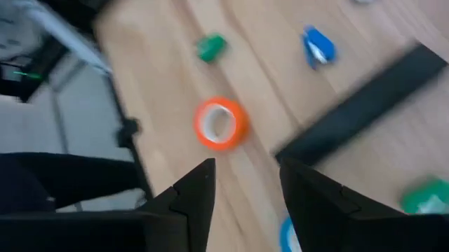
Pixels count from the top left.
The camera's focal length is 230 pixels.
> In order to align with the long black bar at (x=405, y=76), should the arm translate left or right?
right
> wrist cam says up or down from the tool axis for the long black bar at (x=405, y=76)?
up
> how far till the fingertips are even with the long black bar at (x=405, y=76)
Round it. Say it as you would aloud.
seven centimetres
